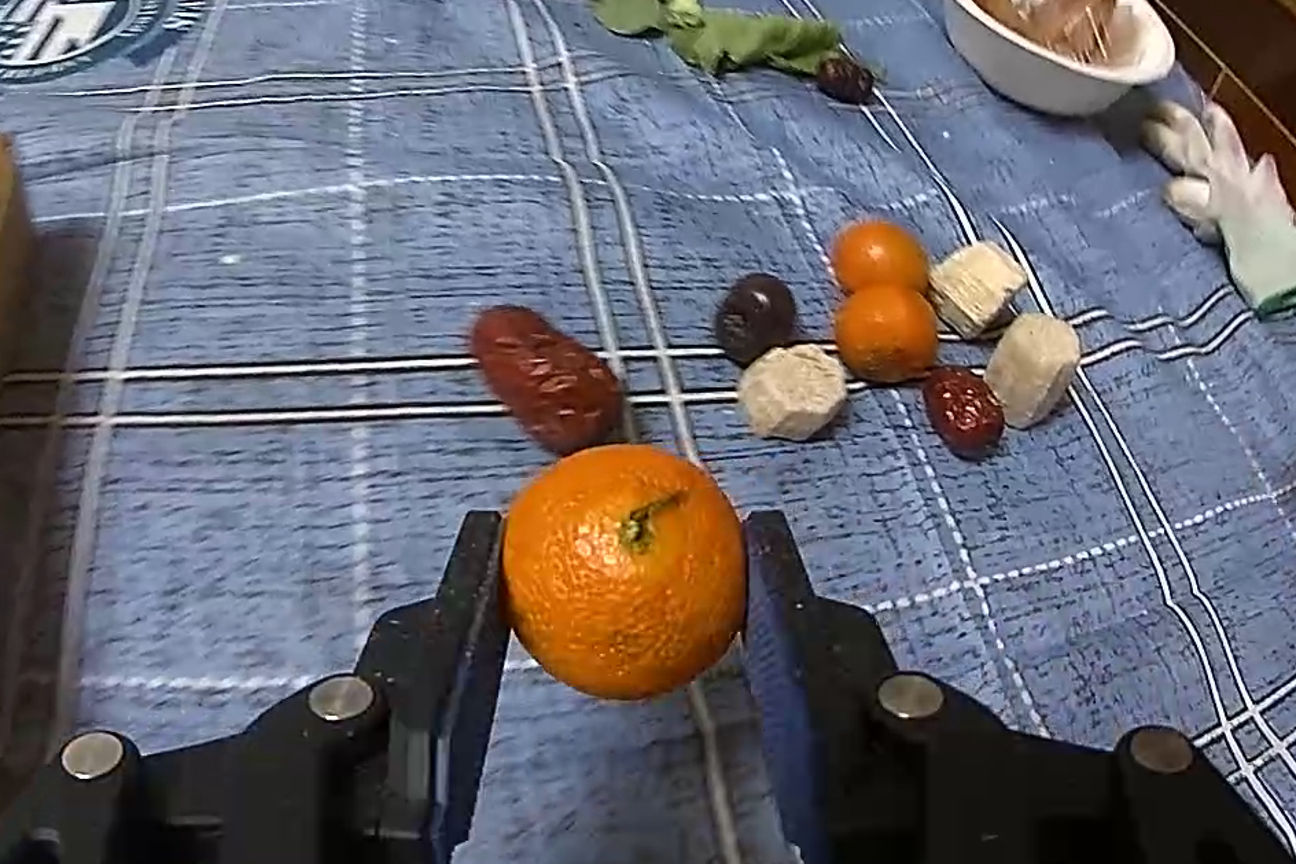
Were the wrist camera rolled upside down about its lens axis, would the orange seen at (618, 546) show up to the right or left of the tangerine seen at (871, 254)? right
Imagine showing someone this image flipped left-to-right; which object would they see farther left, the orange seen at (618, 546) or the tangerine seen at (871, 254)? the tangerine
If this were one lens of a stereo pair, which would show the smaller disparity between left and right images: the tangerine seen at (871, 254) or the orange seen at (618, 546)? the tangerine
